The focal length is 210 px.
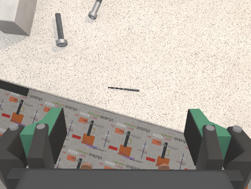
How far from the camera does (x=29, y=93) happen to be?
3.910 feet

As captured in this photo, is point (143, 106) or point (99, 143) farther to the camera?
point (99, 143)

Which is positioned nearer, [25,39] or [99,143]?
[25,39]

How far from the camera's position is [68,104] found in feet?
3.858

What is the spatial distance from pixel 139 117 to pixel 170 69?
0.100 meters

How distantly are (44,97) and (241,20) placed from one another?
3.430 ft

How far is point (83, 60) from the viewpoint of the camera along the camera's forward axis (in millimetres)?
378

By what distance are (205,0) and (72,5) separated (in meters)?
0.242

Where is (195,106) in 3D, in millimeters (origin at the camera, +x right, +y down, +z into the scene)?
(118, 21, 360)

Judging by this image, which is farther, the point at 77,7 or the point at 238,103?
the point at 77,7

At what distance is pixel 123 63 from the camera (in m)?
0.375

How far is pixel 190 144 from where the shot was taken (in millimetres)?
135

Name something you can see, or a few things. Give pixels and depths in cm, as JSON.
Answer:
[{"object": "bolt", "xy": [95, 9], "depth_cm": 37.9}]

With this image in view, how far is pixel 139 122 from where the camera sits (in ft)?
3.776

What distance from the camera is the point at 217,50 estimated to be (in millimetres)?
374

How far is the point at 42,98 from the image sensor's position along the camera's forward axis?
46.65 inches

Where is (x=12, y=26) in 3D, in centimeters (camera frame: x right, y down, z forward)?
(-18.5, -11.2, 35.2)

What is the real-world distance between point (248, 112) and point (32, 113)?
108.7cm
